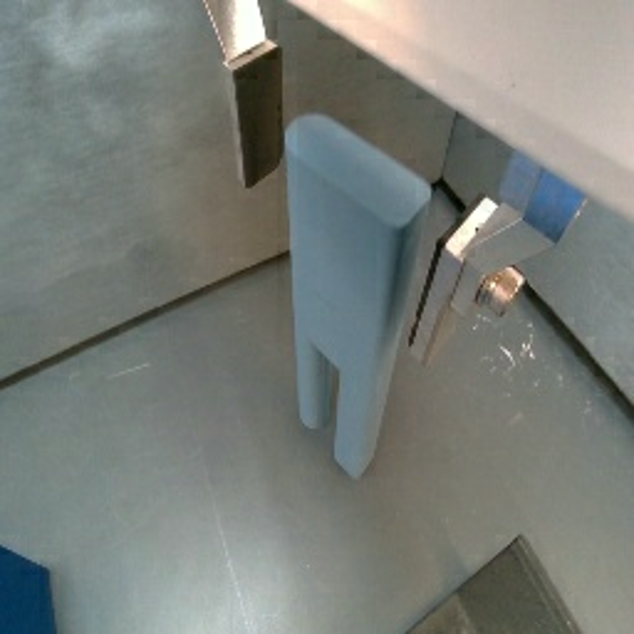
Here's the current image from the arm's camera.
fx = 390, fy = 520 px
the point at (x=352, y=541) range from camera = 215 millimeters
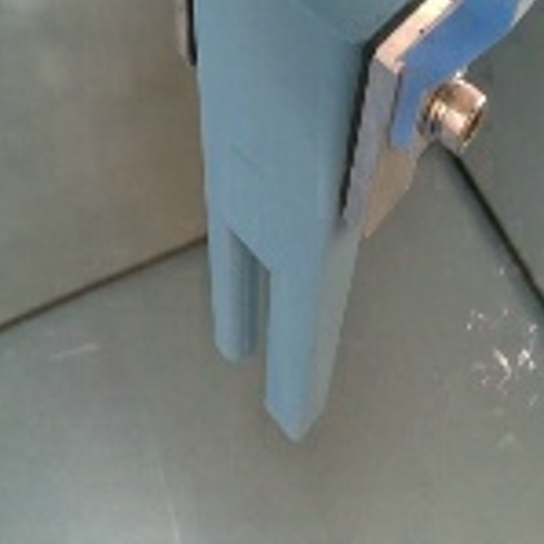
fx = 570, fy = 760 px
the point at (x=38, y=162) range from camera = 333 millimeters
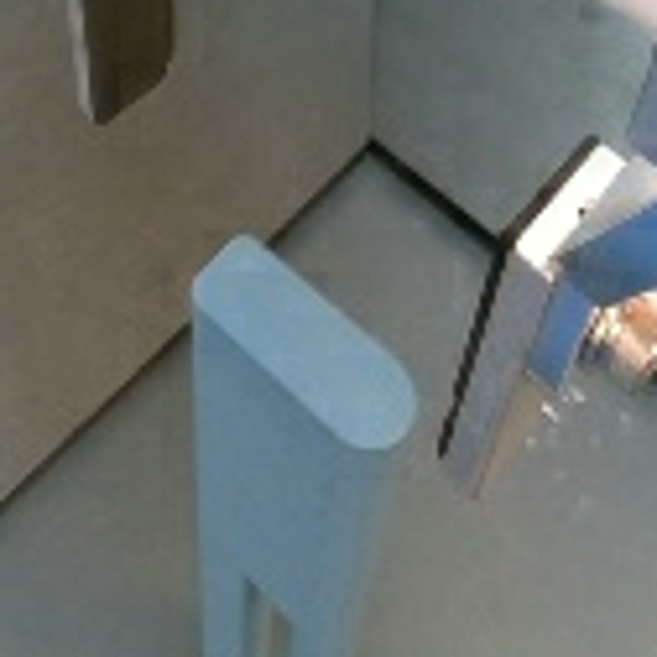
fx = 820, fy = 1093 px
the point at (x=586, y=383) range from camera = 376 millimeters
